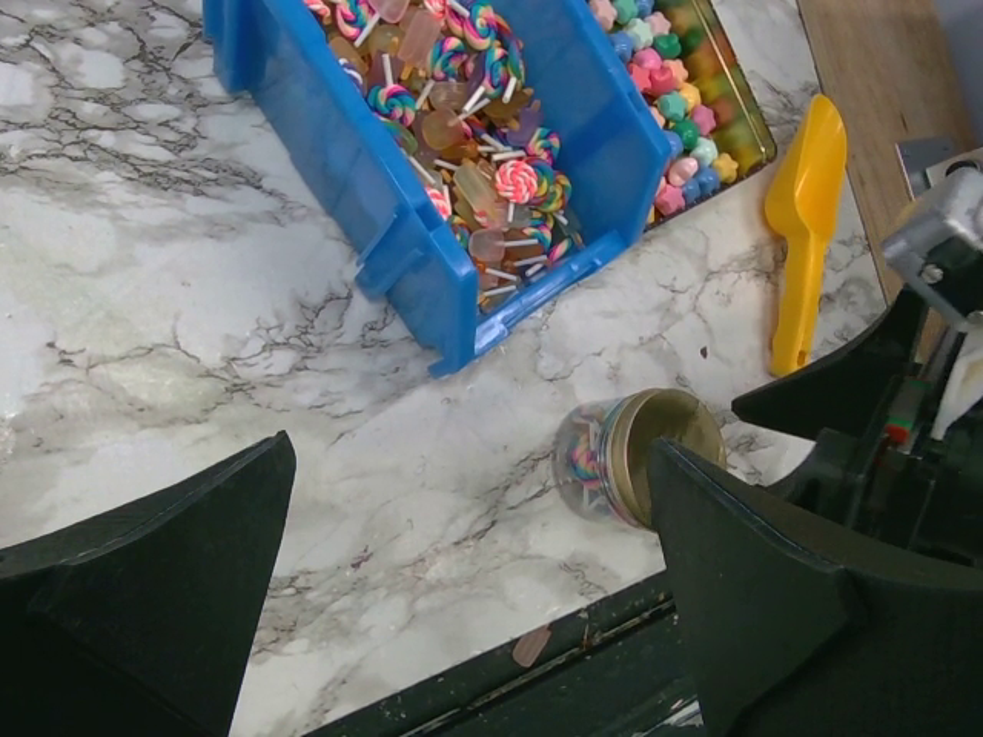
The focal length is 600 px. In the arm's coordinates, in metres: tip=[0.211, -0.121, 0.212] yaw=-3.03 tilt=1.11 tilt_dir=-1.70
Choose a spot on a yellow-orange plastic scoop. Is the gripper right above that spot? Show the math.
Yellow-orange plastic scoop: at (804, 195)
Where the gripper would land: (327, 471)
Gap right in the image ≈ 0.348 m
Gap up in the image ≈ 0.217 m
Image right, in the arm's axes = (cos(yaw), sin(yaw)) = (cos(-3.03), sin(-3.03)) = (-0.994, -0.111)
Image up, in the arm's axes = (-sin(yaw), cos(yaw)) = (0.111, -0.994)
Move = gap right × image right + gap up × image up = 0.348 × (-0.994, -0.111) + 0.217 × (0.111, -0.994) = (-0.322, -0.254) m
Goal = tip + move = (0.211, -0.121) + (-0.322, -0.254) = (-0.111, -0.375) m
Distance to move = √((-0.322)² + (-0.254)²) = 0.410 m
Lined up (within 0.02 m)? 0.410 ≥ 0.02, so no
